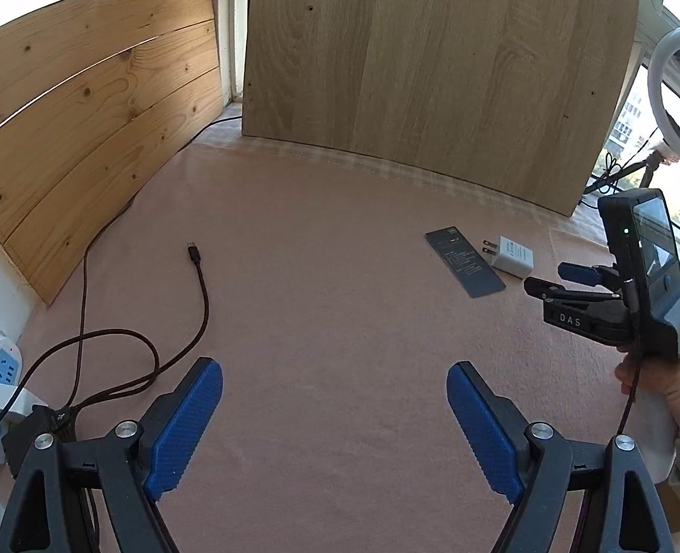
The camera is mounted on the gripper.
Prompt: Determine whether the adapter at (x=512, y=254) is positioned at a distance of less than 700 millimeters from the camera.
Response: Yes

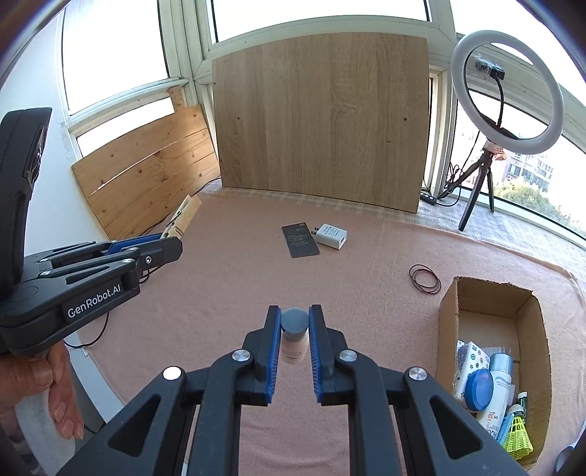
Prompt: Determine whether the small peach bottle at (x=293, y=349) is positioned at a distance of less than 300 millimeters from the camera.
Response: Yes

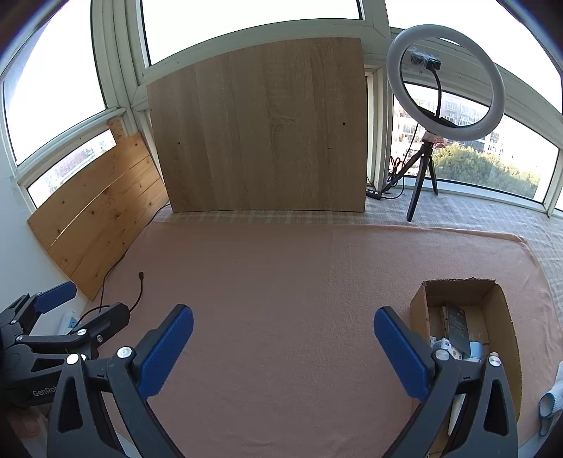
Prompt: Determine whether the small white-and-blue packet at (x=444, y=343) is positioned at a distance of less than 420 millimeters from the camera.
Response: Yes

